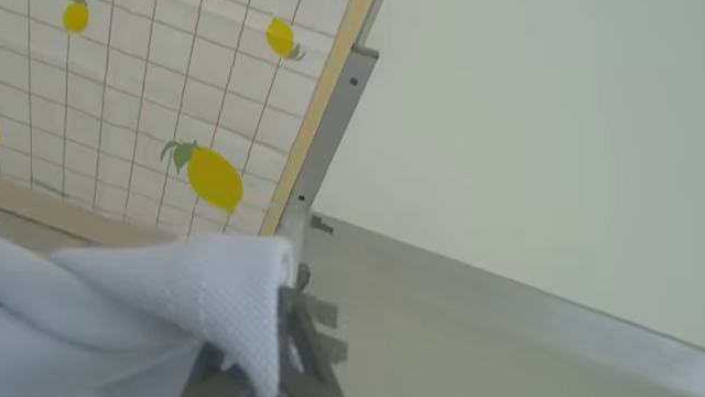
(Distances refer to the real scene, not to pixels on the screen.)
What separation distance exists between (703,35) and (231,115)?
61.0 centimetres

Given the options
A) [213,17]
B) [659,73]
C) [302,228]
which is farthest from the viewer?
[302,228]

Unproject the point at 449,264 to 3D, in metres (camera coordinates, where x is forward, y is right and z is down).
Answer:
(1.103, 0.187, 0.130)

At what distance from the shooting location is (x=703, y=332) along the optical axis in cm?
111.3

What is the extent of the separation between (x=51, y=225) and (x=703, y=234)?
3.433ft

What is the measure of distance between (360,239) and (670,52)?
533 mm

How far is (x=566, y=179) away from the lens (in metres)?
0.930

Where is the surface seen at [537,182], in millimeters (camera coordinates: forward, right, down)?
(937, 287, -22)

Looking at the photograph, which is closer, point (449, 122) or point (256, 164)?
point (256, 164)

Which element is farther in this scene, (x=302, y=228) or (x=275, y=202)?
(x=302, y=228)

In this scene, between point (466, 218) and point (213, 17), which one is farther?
point (466, 218)

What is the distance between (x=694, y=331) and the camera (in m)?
1.115

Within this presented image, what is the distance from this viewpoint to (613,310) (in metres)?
1.091

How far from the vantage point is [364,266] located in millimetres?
1038

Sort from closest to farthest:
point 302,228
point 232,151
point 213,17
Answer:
point 213,17 < point 232,151 < point 302,228

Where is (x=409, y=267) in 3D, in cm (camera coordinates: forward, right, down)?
(108.1, 10.9, 13.4)

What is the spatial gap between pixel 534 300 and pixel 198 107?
2.664 feet

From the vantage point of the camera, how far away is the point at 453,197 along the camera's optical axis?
95.7 centimetres

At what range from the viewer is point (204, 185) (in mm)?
733

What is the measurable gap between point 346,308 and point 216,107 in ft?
1.435

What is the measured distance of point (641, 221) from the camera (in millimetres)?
970

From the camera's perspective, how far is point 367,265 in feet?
3.437

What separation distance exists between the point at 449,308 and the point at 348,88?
47.2 centimetres
